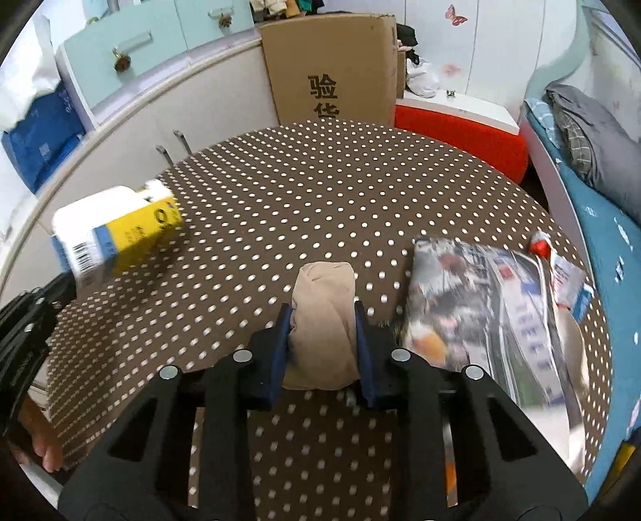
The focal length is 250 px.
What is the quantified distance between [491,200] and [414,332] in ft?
0.51

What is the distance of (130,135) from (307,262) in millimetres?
567

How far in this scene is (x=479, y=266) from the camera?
119 mm

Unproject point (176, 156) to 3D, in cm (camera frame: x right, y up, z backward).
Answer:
(-39.8, 24.5, -55.5)

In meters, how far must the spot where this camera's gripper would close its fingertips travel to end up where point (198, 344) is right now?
0.09

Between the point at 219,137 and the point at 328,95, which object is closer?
the point at 219,137

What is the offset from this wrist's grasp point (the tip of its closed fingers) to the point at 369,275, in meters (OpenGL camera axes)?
(0.028, 0.019, -0.023)

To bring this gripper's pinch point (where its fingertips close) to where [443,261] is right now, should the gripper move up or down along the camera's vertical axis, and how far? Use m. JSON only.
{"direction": "up", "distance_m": 0.029}

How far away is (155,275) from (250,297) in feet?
0.31

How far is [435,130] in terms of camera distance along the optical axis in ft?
3.36

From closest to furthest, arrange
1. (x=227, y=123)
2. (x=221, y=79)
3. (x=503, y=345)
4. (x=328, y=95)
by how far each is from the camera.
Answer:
(x=503, y=345) → (x=221, y=79) → (x=227, y=123) → (x=328, y=95)

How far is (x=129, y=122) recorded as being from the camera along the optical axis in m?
0.38

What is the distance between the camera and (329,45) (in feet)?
1.99

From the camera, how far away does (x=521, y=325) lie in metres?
0.10

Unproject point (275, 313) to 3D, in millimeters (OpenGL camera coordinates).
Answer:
(-28, -40, -144)

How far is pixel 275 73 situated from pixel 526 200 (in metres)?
0.91

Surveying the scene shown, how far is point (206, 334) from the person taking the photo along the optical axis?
0.14 metres

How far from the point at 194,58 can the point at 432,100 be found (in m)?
1.06

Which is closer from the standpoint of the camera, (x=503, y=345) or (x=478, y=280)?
(x=503, y=345)

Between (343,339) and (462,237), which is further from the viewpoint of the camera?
(462,237)

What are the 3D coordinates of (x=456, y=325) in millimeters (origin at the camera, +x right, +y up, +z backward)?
(62, -36, -98)

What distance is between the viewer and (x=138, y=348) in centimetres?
13.4

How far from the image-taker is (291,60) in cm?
68.6

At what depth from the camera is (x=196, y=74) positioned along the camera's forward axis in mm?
504

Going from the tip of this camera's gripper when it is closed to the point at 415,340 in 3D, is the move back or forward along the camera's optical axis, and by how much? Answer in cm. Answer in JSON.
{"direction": "back", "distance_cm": 3.3}

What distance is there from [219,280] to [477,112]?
1329 millimetres

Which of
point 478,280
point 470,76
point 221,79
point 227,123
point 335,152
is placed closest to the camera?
point 478,280
